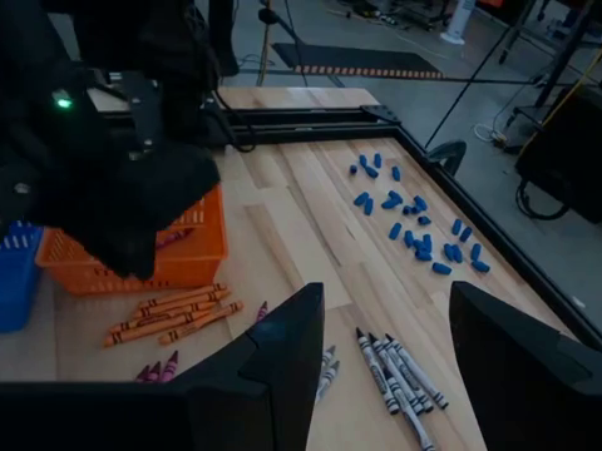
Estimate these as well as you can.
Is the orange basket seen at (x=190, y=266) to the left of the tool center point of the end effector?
yes
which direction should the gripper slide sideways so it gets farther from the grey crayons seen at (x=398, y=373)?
left
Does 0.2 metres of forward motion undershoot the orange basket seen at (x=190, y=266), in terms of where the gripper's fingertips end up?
yes
